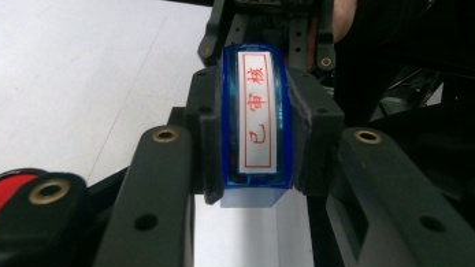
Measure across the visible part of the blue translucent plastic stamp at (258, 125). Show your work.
Physical size ≈ 1.9 cm
Edge pixels: (222, 125), (289, 125)
Size in pixels = 289 − 222 = 67 px
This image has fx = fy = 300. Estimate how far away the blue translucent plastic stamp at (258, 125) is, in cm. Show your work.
Distance = focal length × physical size ÷ size in pixels = 300 × 1.9 ÷ 67 = 8.5 cm
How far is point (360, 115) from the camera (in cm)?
45.8
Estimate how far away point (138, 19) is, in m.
0.459
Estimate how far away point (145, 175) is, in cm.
6.3
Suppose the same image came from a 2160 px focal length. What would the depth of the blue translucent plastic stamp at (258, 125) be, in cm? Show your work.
Distance = focal length × physical size ÷ size in pixels = 2160 × 1.9 ÷ 67 = 61.3 cm
